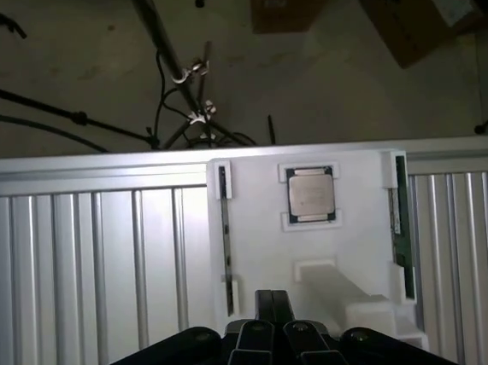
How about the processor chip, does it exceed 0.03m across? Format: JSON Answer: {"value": true}
